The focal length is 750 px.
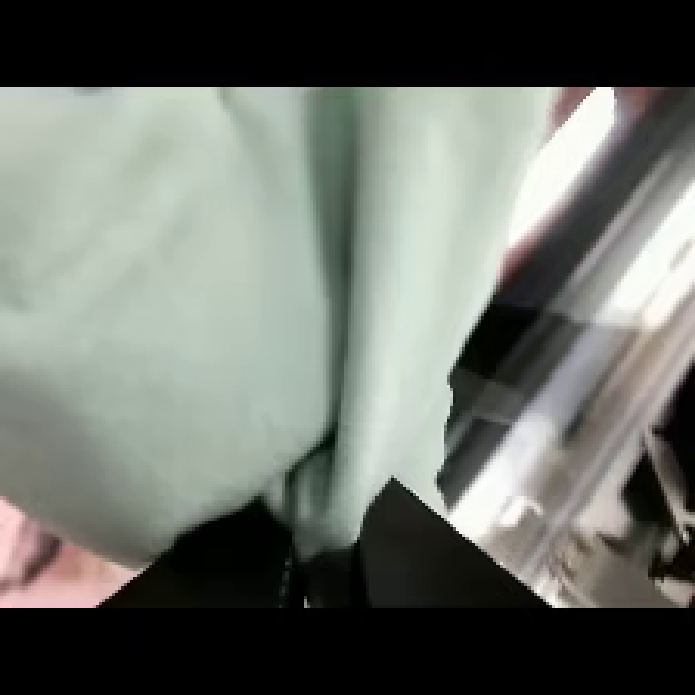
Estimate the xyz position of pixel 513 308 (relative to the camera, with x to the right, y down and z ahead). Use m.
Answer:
(0.112, -0.030, 0.443)

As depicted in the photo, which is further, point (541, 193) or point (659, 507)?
point (659, 507)

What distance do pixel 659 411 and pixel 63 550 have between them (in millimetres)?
461

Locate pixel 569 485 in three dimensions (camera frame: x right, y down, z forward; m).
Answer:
(0.172, 0.088, 0.522)

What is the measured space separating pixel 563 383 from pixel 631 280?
9.9 centimetres

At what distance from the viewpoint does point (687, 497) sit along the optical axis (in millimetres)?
619

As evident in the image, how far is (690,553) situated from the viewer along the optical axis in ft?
2.08

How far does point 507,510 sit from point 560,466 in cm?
6.2

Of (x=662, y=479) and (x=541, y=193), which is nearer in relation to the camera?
(x=541, y=193)

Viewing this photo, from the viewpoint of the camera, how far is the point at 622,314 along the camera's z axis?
0.54 metres

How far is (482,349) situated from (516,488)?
4.36 inches

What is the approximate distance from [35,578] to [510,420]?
0.30 meters

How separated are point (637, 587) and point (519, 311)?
0.18 metres

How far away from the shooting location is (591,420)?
537 mm

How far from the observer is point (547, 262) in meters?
0.46

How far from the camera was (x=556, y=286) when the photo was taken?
0.47 m

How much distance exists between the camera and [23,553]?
0.26 meters

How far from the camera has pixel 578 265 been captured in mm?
480

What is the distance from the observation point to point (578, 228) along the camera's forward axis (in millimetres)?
469

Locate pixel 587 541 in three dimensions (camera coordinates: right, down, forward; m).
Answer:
(0.175, 0.121, 0.494)
